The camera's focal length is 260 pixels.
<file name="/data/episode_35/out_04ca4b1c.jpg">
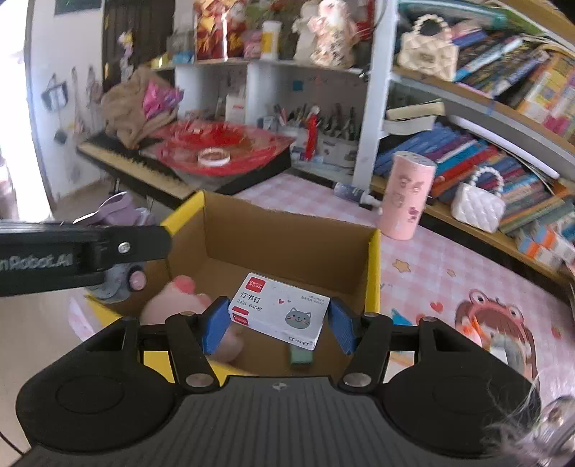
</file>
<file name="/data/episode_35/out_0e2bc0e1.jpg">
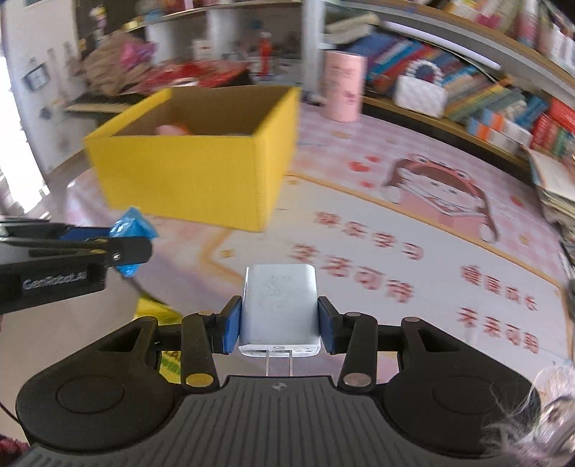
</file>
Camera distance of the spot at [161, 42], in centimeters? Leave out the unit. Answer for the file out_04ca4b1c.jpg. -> 114.0
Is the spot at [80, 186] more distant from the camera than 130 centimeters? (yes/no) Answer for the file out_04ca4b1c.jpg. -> Yes.
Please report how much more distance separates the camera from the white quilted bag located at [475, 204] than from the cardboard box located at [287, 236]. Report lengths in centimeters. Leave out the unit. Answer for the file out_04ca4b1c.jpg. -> 12.5
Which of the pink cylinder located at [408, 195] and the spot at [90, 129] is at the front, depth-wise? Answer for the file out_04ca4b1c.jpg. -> pink cylinder located at [408, 195]
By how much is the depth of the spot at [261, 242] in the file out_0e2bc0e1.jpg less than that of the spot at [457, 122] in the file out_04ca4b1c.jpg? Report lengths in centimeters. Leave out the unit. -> 14.5
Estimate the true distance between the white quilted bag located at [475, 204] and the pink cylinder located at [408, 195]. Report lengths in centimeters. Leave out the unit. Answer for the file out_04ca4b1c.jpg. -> 20.0
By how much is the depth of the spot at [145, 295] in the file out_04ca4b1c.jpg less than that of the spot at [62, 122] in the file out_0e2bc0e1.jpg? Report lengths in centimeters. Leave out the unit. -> 143.2
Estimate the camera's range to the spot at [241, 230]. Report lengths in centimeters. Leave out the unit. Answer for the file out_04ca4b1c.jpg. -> 36.3
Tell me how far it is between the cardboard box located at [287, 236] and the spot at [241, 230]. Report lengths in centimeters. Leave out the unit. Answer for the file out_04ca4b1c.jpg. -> 6.5
